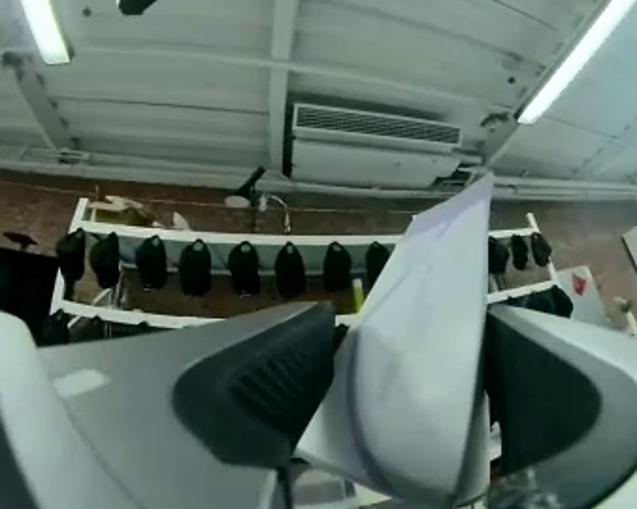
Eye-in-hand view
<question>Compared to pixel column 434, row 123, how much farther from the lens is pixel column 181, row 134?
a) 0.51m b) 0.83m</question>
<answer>a) 0.51m</answer>
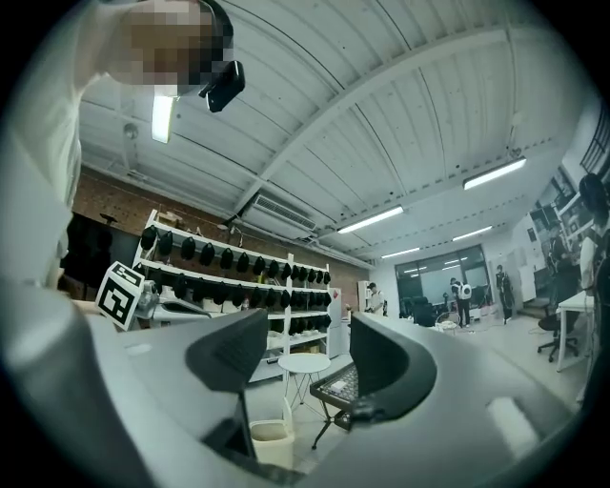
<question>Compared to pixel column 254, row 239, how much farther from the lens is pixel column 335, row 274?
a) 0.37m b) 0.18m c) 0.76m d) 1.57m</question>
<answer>d) 1.57m</answer>
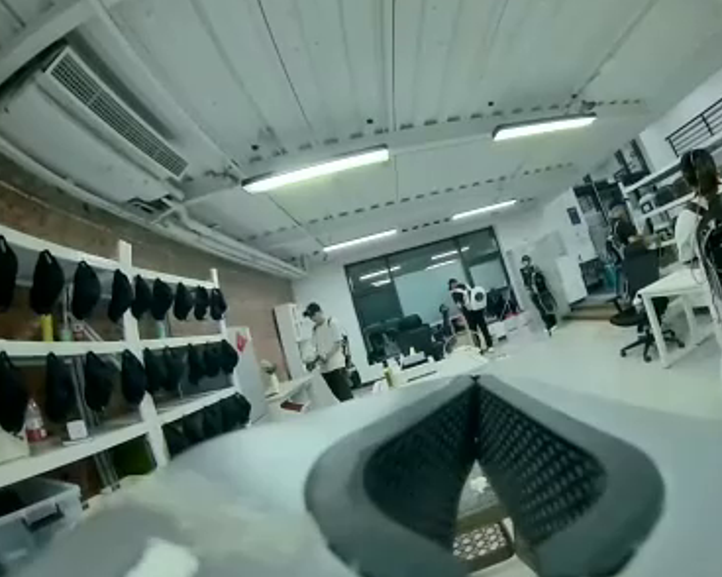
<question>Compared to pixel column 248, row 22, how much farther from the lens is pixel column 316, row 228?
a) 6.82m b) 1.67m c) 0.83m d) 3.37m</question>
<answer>d) 3.37m</answer>
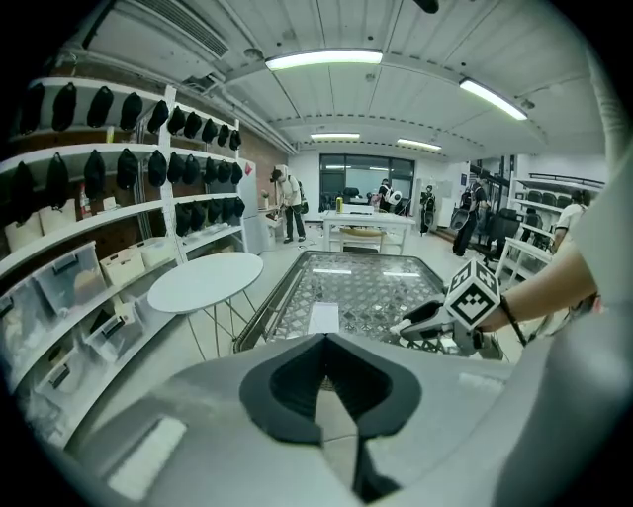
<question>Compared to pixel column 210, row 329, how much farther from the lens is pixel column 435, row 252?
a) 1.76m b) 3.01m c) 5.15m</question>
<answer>a) 1.76m</answer>
